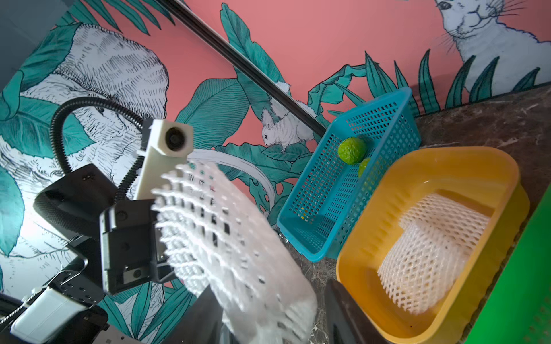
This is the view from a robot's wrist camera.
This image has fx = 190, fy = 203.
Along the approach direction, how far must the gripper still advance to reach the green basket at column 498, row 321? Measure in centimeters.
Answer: about 1.9 cm
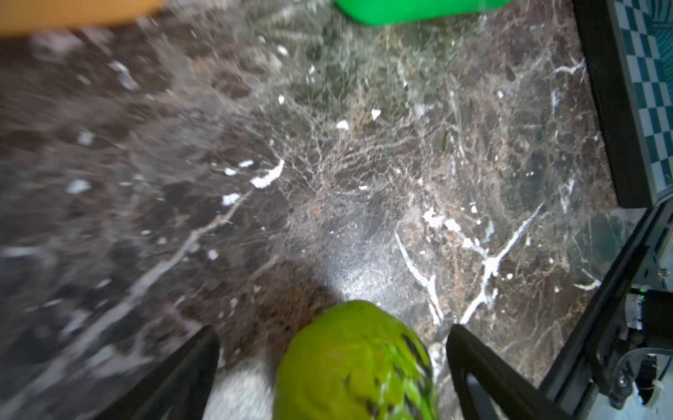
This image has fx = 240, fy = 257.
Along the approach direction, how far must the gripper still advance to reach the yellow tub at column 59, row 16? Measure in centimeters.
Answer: about 4.9 cm
